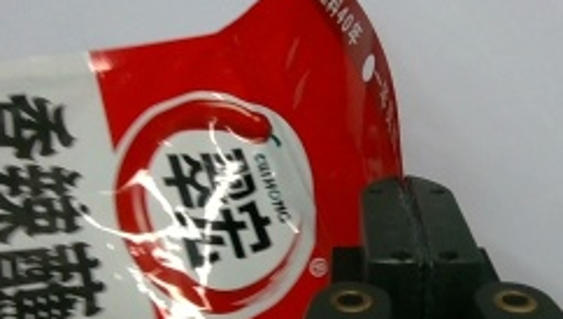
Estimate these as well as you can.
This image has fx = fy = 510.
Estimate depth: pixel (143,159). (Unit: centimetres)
17.0 centimetres
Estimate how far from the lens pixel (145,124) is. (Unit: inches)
7.1 inches
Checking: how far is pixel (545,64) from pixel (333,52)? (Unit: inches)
3.9 inches
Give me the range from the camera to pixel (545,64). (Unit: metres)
0.212 metres
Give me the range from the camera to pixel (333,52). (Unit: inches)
7.4 inches
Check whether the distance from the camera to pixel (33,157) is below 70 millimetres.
no
